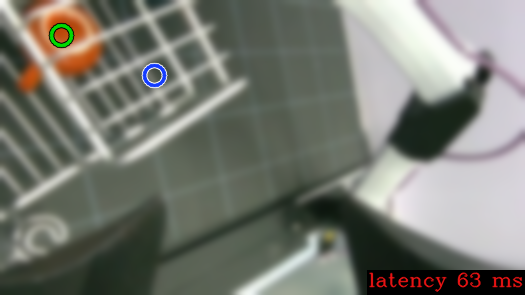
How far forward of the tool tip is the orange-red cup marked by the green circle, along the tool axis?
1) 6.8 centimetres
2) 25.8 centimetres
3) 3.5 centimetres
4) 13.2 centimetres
2
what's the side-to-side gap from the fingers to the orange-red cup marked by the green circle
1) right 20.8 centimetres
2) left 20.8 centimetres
2
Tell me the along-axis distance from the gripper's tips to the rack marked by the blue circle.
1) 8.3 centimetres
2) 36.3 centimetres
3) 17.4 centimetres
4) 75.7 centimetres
2
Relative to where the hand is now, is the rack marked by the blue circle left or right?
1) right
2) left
2
